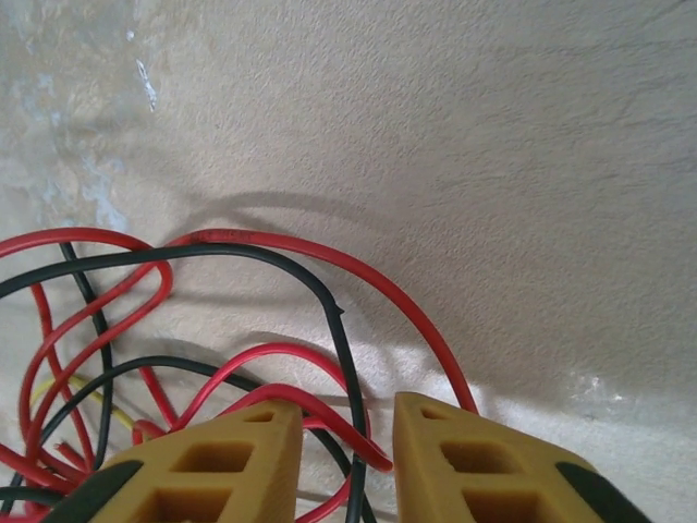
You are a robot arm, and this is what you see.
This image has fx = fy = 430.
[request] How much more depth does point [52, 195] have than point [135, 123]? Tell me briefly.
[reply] Around 2.1 cm deeper.
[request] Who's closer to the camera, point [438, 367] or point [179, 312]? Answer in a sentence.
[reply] It looks like point [438, 367] is nearer.
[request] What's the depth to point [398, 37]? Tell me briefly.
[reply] About 8.4 cm from the camera.
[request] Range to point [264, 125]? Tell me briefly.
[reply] Close to 10.1 cm.
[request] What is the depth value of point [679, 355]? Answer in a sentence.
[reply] Its depth is about 8.3 cm.
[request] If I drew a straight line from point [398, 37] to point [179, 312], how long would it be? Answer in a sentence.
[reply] That's roughly 9.7 cm.
